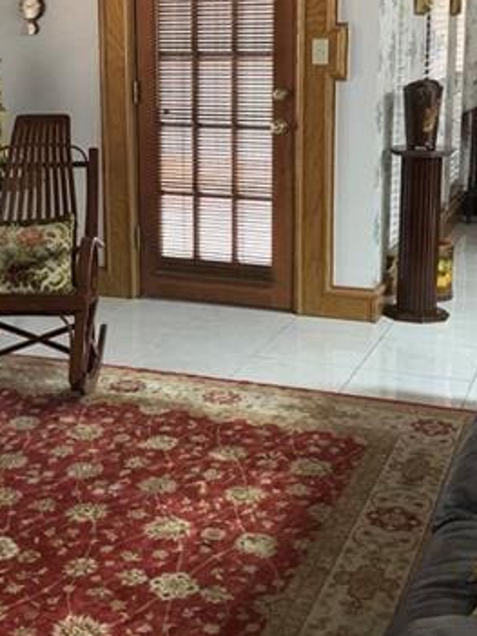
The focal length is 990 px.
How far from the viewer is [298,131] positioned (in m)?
4.61

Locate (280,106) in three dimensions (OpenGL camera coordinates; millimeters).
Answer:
(198, 999, -4620)

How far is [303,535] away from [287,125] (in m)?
2.35

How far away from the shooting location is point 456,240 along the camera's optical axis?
666 cm

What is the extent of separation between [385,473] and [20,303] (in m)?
1.43

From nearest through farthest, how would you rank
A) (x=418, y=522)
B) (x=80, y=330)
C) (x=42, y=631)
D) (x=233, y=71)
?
(x=42, y=631)
(x=418, y=522)
(x=80, y=330)
(x=233, y=71)

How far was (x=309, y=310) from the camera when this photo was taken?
4.81 meters

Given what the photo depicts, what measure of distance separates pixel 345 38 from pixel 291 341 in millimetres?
1373

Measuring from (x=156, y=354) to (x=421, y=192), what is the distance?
1.45 meters

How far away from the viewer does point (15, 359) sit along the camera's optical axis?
4127 millimetres

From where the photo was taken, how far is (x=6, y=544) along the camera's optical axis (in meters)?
2.72

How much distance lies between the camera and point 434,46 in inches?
228

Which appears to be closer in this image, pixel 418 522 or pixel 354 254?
pixel 418 522

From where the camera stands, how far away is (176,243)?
503 centimetres

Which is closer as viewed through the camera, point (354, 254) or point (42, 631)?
point (42, 631)

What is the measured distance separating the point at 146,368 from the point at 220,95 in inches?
57.9

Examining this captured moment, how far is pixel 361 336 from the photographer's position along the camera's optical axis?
4534 millimetres

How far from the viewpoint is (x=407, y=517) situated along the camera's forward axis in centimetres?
290

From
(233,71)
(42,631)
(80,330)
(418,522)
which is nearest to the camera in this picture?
(42,631)

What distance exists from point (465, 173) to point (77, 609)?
557 centimetres

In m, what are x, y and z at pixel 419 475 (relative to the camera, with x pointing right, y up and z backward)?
(0.54, -0.47, -3.15)

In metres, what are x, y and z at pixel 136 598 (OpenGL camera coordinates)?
(-0.25, -0.68, -2.51)
